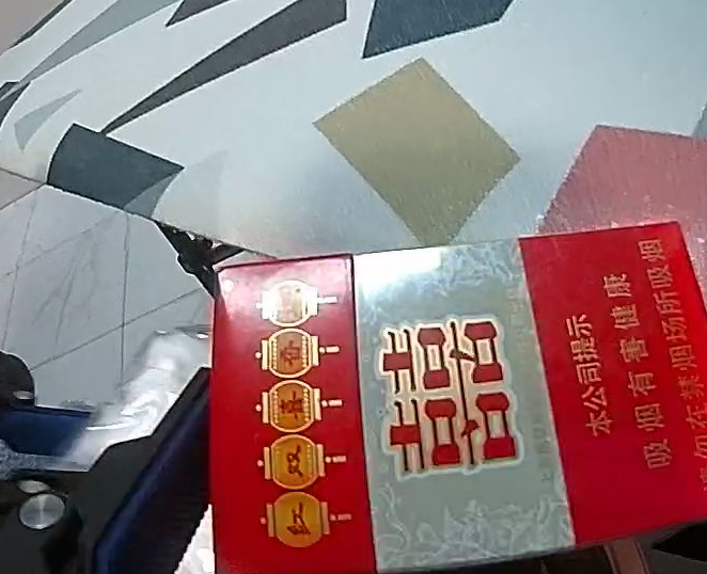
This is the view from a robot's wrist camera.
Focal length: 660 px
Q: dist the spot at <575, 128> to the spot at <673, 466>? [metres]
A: 0.128 m
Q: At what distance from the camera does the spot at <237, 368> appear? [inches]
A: 4.3 in
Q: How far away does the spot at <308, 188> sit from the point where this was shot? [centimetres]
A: 22.2 cm
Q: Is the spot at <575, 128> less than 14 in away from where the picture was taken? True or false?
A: true
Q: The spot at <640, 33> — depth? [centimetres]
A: 21.0 cm
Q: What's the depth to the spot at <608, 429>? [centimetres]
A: 9.6 cm
